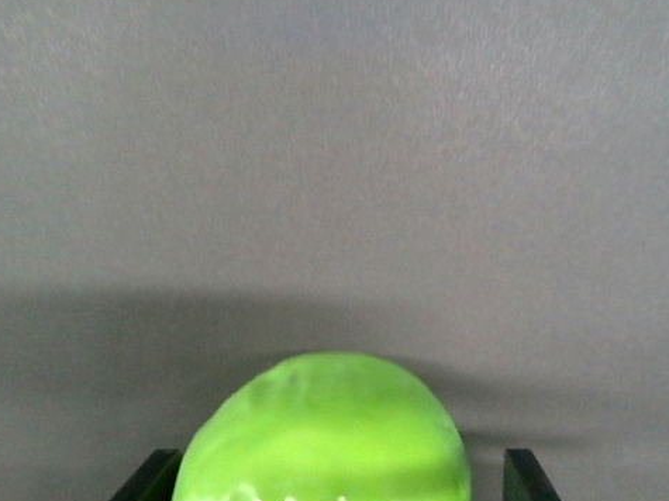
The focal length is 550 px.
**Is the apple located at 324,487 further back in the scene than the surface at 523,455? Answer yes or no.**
No.

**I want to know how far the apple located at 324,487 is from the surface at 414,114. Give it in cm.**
10.6 centimeters.

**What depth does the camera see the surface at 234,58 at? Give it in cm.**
16.2 centimeters.

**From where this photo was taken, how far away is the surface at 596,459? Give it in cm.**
16.6 centimeters.

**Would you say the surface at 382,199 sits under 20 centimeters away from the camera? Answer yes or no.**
Yes.

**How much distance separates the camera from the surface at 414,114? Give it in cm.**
16.1 centimeters.

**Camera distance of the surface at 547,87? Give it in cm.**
15.9 centimeters.

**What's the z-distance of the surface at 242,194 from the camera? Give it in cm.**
16.4 centimeters.

